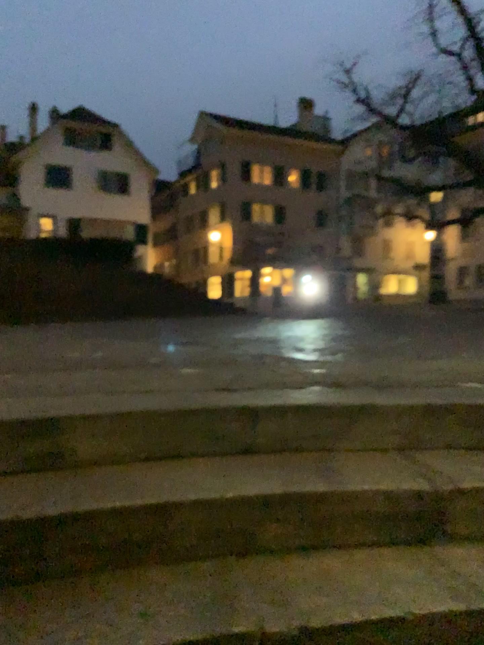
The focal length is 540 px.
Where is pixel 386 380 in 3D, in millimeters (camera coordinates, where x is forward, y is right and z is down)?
(2211, 589, 265)

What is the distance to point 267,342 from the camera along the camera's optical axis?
4.10 meters

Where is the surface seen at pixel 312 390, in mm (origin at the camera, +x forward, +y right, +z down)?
(1884, 248, 260)

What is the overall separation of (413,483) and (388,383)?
700 millimetres

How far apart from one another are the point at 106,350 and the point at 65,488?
240cm

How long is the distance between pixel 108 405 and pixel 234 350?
2.03 m

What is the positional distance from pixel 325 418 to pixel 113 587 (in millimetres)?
866

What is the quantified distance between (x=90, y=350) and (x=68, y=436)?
2.19m

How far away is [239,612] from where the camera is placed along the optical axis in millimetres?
1110

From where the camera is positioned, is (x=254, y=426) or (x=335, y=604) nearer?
(x=335, y=604)

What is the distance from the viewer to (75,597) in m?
1.17

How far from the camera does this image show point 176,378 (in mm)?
2271

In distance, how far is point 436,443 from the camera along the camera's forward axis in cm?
178

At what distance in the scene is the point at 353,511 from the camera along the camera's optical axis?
1432 mm

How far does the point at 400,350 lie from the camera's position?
3410mm

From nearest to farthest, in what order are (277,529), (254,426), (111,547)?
(111,547)
(277,529)
(254,426)

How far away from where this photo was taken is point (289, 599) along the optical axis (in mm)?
1174

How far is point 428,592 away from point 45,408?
1.15m

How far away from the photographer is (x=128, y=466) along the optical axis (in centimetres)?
155

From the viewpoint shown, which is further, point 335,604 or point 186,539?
point 186,539

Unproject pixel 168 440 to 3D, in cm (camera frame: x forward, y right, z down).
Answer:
(167, -22, 39)

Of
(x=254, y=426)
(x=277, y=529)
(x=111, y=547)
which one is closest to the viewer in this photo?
(x=111, y=547)
